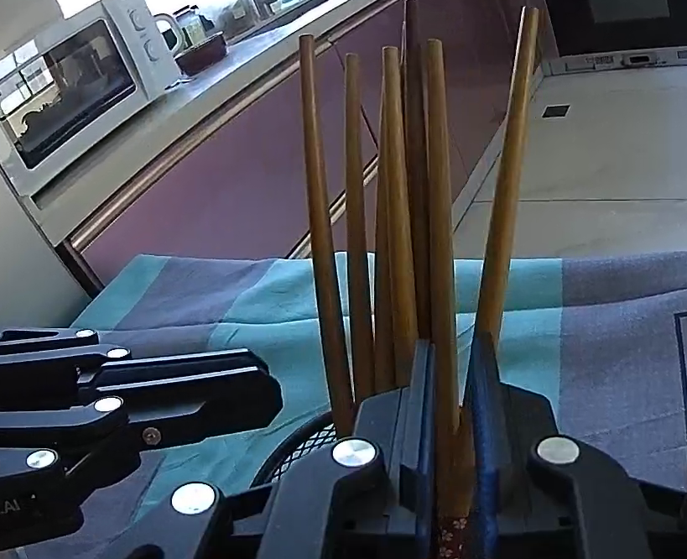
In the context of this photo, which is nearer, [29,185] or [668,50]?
[29,185]

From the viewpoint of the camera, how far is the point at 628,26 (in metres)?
1.820

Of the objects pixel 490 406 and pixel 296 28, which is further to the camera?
pixel 296 28

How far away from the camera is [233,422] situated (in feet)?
0.426

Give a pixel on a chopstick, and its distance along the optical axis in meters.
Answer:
[442,234], 0.138 meters

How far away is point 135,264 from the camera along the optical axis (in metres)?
0.584

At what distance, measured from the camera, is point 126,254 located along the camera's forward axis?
29.41 inches

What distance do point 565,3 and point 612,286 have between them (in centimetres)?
222.4

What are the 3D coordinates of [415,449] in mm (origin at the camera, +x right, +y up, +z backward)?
(11, -28, -82)

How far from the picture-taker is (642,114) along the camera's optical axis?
5.430 ft

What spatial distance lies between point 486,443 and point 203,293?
40.7 centimetres

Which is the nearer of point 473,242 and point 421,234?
point 421,234

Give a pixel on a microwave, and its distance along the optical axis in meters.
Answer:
(65, 83), 0.809 meters

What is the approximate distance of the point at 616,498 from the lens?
0.201ft

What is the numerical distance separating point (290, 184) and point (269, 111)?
151 millimetres

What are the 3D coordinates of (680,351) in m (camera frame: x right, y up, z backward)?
(0.161, -0.039, -0.211)

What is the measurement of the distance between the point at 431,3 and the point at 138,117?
98.8 centimetres

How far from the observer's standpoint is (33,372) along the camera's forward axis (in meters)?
0.100

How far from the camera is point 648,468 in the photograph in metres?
0.182
